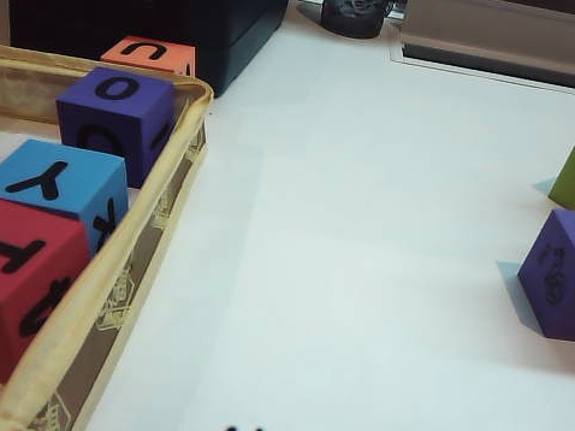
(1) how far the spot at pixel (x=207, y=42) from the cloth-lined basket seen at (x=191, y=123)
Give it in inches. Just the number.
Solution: 4.8
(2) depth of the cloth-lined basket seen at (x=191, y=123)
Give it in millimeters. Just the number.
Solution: 328
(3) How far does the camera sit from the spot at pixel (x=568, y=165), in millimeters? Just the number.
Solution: 393
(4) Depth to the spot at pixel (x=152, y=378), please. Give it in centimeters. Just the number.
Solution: 23.7
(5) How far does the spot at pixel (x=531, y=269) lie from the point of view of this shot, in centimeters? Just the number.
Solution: 31.3
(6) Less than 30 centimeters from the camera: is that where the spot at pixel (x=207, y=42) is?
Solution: No
